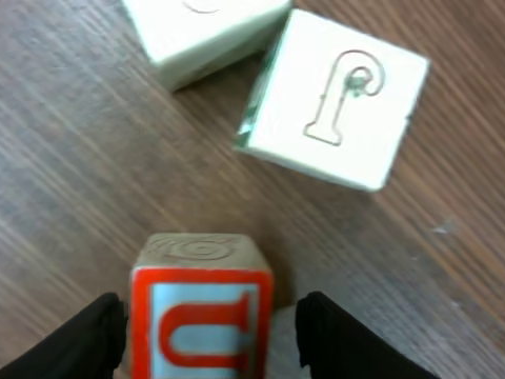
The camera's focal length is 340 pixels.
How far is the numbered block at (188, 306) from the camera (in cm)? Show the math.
Physical size: about 3.0 cm
Edge pixels: (132, 306), (270, 306)
Size in the image = 270 - 132 = 138 px
Depth = focal length * physical size / size in the image = 340 * 3.0 / 138 = 7.4 cm
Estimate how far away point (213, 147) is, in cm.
10.0
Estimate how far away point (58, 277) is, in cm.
10.2
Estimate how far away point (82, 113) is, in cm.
9.7
